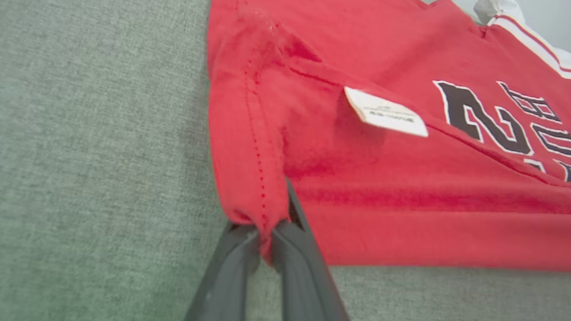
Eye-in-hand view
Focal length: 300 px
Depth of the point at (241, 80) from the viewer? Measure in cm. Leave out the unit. 11.3
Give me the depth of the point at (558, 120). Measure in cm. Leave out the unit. 24.4
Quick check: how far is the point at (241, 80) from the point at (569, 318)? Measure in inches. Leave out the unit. 8.2
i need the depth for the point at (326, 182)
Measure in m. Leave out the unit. 0.123
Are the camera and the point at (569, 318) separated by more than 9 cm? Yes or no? yes
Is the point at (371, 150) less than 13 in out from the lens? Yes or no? yes
